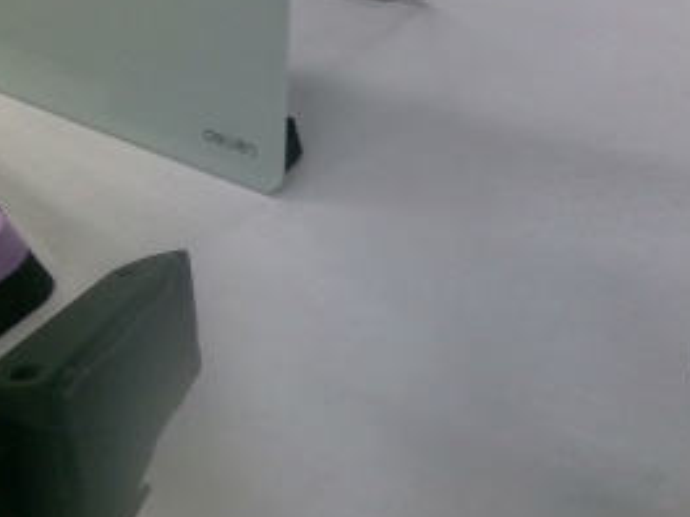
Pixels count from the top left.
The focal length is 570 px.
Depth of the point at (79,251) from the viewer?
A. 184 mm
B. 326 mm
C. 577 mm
A
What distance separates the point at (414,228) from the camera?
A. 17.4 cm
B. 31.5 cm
A
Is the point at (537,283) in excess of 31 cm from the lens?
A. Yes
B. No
B
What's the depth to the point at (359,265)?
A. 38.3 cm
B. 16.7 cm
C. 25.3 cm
B
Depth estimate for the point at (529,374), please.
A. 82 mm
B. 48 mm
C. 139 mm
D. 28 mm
C
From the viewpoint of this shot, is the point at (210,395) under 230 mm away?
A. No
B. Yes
B
